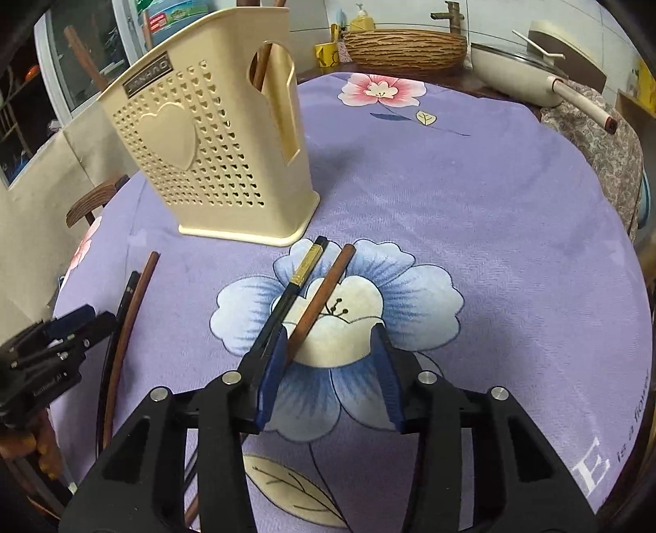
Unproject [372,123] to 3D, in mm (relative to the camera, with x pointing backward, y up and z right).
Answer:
(-294, 187, 60)

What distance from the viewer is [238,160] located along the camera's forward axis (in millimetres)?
128

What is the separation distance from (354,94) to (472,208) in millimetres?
337

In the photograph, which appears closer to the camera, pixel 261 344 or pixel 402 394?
pixel 402 394

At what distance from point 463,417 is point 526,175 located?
24.0cm

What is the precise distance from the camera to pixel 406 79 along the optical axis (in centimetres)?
35.0

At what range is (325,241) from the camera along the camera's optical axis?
17.1 centimetres

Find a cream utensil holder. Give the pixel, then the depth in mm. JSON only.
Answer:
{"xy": [213, 164], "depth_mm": 135}

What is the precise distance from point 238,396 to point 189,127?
136 mm

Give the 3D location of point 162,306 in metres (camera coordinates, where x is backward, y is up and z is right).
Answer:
(-0.163, -0.032, -0.127)

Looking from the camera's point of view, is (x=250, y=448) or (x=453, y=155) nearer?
(x=250, y=448)

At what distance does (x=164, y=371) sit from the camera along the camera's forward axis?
129mm

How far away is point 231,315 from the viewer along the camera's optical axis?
150mm

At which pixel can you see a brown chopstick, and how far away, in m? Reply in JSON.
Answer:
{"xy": [324, 293], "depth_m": 0.146}

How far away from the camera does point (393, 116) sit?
30.4 centimetres

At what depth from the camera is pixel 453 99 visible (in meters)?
0.314

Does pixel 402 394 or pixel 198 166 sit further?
pixel 198 166

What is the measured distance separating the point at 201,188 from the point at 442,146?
24.0 cm

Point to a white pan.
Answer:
(529,62)

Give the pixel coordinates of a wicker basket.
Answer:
[406,47]

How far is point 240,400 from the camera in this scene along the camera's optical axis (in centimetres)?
6.9
